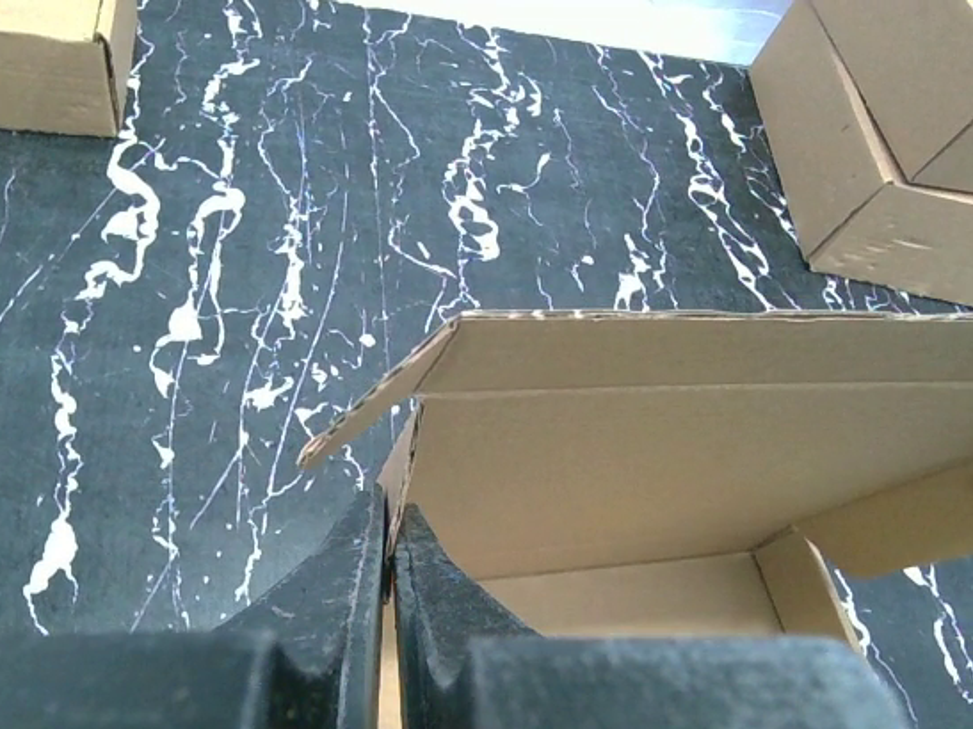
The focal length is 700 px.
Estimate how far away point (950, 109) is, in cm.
33.5
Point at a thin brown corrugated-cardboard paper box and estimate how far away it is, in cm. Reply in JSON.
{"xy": [870, 226], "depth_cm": 37.8}
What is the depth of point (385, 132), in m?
0.384
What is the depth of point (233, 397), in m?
0.291
